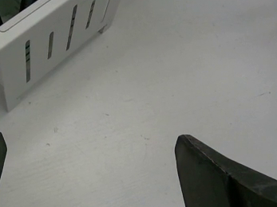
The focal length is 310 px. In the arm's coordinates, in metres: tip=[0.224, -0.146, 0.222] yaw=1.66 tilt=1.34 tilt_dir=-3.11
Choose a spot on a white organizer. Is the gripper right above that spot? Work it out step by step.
White organizer: at (60, 13)
Going straight down, the gripper lands at: (52, 204)
Gap right in the image ≈ -0.014 m (as if seen from straight overhead; perspective puts the point's pixel right of the landing spot)
Gap up in the image ≈ 0.151 m
Image right, in the arm's axes = (cos(yaw), sin(yaw)) = (cos(1.66), sin(1.66)) = (-0.089, 0.996)
Image up, in the arm's axes = (-sin(yaw), cos(yaw)) = (-0.996, -0.089)
Move = gap right · image right + gap up · image up = -0.014 · (-0.089, 0.996) + 0.151 · (-0.996, -0.089) = (-0.149, -0.027) m
Goal = tip + move = (0.224, -0.146) + (-0.149, -0.027) = (0.075, -0.173) m
Length of the move = √((-0.149)² + (-0.027)²) = 0.151 m
Lined up (within 0.02 m)? 0.151 ≥ 0.02, so no
